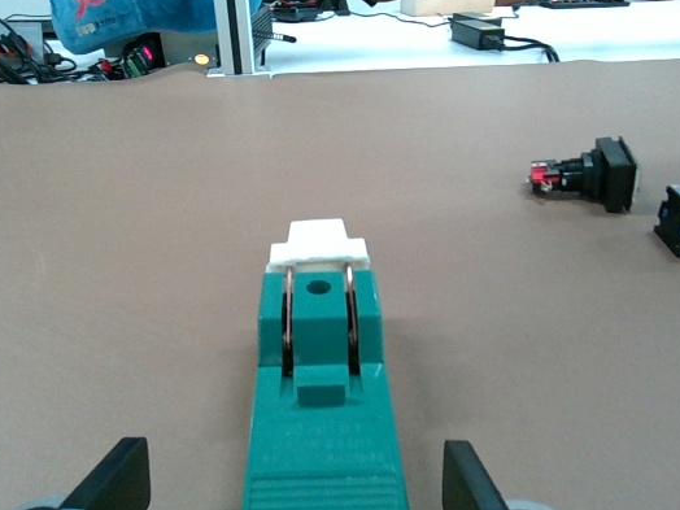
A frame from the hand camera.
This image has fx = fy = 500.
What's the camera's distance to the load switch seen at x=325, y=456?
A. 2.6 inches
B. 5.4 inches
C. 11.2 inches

B. 5.4 inches

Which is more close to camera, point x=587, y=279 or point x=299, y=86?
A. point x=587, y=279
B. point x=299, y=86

A. point x=587, y=279

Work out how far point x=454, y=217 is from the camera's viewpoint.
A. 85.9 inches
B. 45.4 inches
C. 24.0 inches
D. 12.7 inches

D. 12.7 inches

